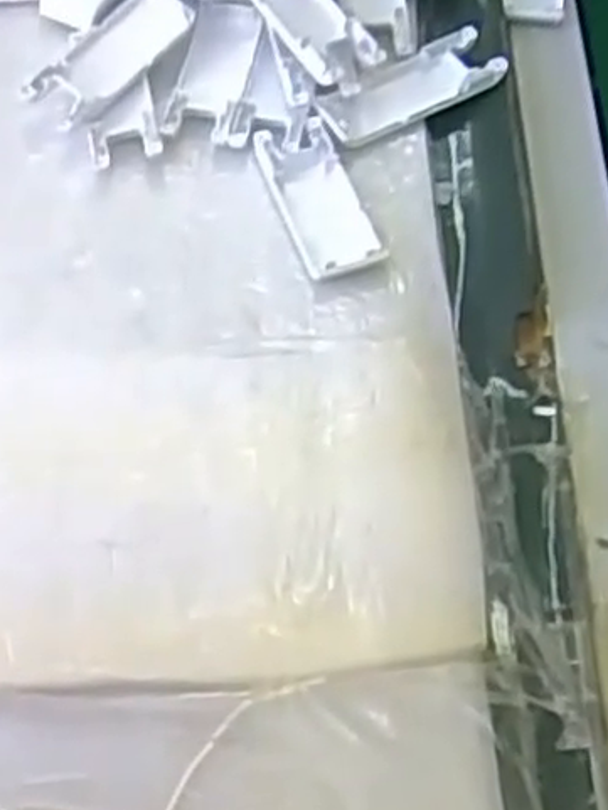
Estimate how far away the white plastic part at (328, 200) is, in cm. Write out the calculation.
Edge pixels: (266, 130), (336, 278)
Actual span ≈ 8.8 cm
Span in the image = √((336 - 266)² + (278 - 130)²) = 164 px
Focal length ≈ 1160 px
Distance from the camera = focal length · actual span / span in the image = 1160 · 8.8 / 164 = 62.2 cm
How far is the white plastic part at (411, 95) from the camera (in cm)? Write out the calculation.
Edge pixels: (332, 137), (504, 57)
Actual span ≈ 10.6 cm
Span in the image = √((504 - 332)² + (137 - 57)²) = 190 px
Distance from the camera = focal length · actual span / span in the image = 1160 · 10.6 / 190 = 64.7 cm
